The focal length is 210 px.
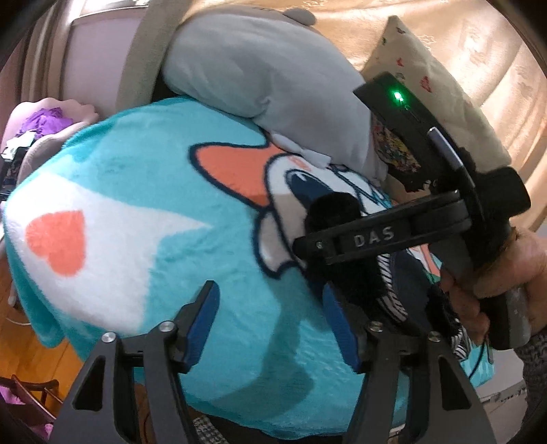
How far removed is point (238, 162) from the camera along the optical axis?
21.1 cm

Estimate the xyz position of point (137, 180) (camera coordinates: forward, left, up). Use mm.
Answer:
(134, 102, 38)

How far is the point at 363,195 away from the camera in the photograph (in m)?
0.327

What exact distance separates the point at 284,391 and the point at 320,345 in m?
0.041

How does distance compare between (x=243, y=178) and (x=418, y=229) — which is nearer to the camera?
(x=418, y=229)

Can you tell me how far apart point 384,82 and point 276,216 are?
5.34 inches

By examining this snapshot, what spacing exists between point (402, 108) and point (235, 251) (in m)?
0.132

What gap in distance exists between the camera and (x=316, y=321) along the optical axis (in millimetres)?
135

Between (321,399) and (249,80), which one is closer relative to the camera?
(321,399)

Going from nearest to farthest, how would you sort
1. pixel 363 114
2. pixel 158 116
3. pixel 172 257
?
pixel 172 257, pixel 158 116, pixel 363 114

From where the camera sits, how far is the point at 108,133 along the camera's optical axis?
143 millimetres

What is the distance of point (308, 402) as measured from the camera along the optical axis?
0.094 m

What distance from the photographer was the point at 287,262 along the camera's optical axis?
0.158 metres

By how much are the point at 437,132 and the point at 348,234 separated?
66 mm

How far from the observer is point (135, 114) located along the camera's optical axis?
0.577 feet

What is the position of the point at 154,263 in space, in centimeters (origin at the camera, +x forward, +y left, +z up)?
(10.8, 6.9, -2.0)

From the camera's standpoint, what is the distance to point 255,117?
0.992 feet

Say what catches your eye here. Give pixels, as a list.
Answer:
- floral cushion (427, 85)
